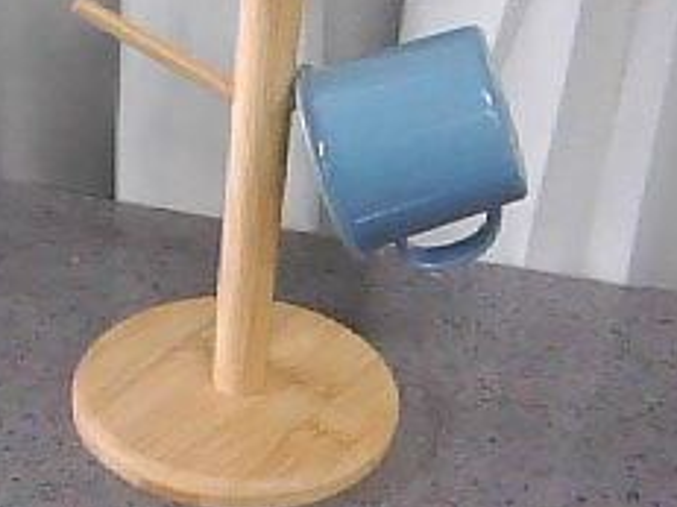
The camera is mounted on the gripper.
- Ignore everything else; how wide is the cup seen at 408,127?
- 2.7 in
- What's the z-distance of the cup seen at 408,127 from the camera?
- 19.3 in
